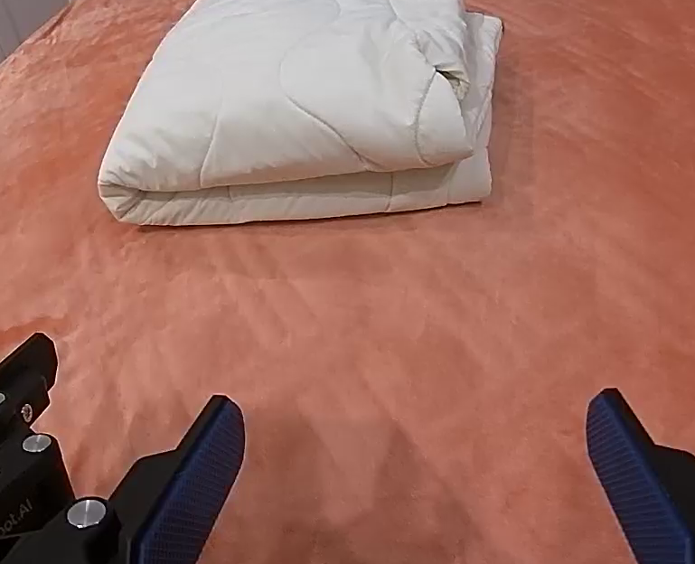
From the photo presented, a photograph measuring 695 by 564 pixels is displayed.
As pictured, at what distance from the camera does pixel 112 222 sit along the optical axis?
0.395 meters

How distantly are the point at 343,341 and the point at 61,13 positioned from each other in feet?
2.586

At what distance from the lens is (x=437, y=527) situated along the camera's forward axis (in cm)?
23.5

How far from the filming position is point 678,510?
76 mm

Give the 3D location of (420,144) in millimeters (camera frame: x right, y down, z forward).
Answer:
(39, -75, 294)

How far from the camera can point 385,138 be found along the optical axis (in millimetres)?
296

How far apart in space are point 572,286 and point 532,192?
8.1 cm

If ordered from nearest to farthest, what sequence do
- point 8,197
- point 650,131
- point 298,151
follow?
point 298,151 < point 650,131 < point 8,197

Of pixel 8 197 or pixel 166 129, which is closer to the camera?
pixel 166 129

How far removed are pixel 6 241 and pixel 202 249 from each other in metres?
0.189

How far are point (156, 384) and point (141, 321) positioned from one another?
0.161 feet

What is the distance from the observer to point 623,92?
418 millimetres

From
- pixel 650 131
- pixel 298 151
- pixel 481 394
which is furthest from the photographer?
pixel 650 131

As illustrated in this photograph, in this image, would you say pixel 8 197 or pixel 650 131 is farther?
pixel 8 197

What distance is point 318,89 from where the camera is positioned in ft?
0.991

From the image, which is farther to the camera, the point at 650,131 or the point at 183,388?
the point at 650,131

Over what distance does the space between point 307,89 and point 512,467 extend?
229mm

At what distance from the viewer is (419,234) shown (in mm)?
344

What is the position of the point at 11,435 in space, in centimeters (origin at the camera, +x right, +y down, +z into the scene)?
(-8.2, 3.8, 11.4)

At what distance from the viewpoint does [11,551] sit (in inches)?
3.08

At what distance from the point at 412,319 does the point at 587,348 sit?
97 mm

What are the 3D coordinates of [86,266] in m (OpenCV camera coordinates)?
(-0.187, -0.009, 0.367)

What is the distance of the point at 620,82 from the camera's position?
427mm
